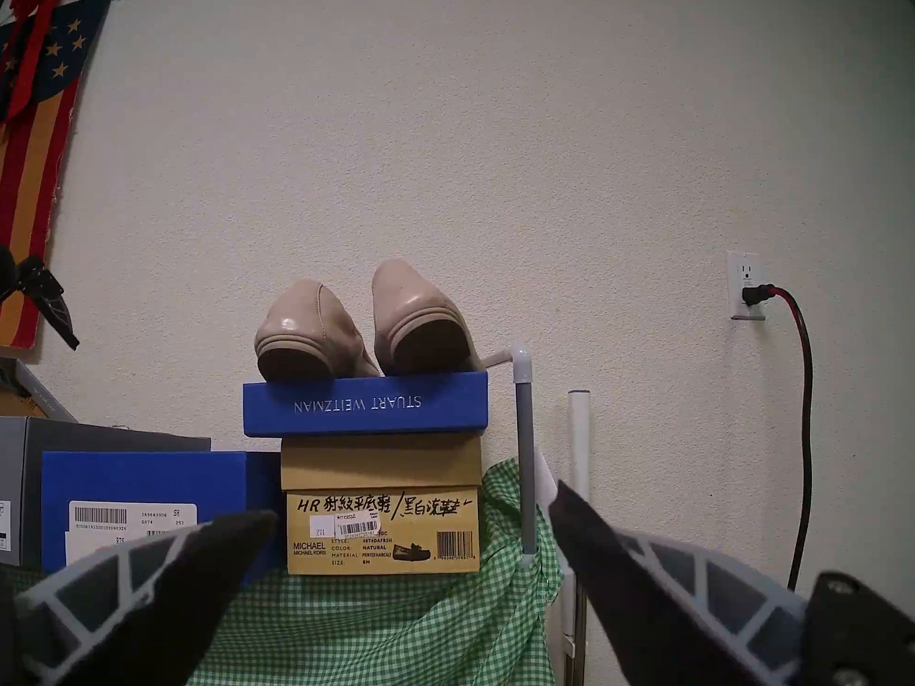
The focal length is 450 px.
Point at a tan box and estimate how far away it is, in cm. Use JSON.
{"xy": [381, 537], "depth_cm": 32.3}
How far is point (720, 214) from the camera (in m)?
0.675
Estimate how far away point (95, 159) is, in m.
0.672
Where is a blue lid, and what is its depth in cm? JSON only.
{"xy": [364, 404], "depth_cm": 29.7}
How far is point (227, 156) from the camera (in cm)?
67.3
